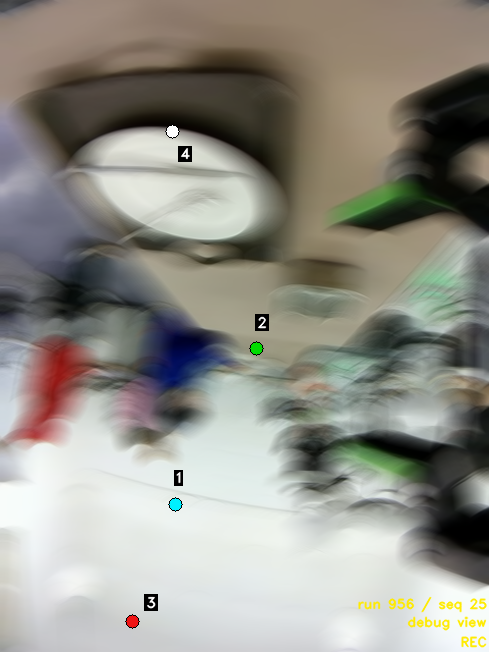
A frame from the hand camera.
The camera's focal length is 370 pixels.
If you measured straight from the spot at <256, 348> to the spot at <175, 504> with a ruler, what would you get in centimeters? 276
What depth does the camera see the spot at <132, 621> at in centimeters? 348
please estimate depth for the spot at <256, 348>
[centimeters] 239
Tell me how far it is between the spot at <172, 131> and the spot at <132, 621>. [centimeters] 531
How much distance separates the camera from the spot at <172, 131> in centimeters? 36
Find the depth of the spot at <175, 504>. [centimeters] 404
